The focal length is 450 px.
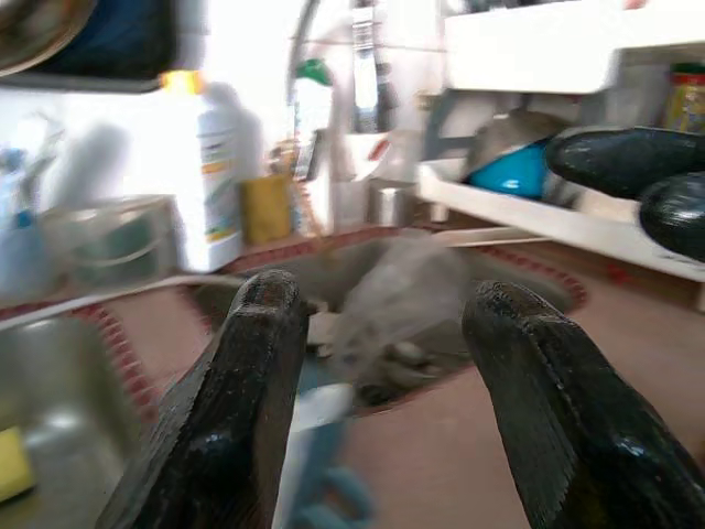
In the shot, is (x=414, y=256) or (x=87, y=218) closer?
(x=87, y=218)

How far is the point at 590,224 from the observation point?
0.52 m

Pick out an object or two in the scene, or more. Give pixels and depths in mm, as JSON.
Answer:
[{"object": "grey cloth", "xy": [403, 320], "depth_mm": 629}]

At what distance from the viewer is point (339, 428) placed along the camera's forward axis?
24.1 cm

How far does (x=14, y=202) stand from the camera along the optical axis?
426 mm

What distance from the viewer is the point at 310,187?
0.64 meters

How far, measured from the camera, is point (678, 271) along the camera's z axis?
0.46 m

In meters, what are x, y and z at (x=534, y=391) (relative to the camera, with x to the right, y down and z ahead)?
(0.029, 0.021, 0.071)

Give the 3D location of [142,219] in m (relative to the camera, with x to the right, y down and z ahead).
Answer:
(-0.227, -0.045, 0.471)

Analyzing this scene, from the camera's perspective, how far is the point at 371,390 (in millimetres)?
585

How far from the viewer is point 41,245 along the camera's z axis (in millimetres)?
455

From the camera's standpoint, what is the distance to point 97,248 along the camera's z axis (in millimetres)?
443

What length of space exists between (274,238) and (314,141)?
0.16 meters

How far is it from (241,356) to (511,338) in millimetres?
49

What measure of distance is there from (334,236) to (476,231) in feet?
0.72

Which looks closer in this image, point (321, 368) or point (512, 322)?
point (512, 322)

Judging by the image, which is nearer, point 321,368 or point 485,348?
point 485,348

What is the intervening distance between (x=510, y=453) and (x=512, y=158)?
2.294 feet
